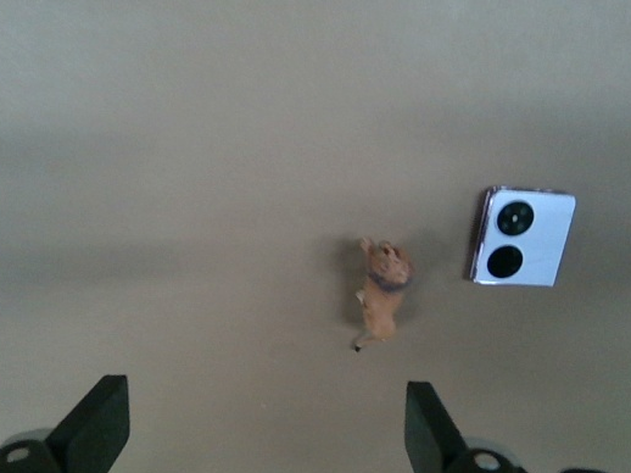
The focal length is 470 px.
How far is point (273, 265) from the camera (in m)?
0.415
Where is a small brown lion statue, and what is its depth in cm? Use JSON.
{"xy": [389, 266], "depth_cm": 34.7}
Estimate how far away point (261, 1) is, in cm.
34.6
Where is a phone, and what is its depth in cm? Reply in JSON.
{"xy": [525, 223], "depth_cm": 40.1}
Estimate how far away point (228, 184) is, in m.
0.390
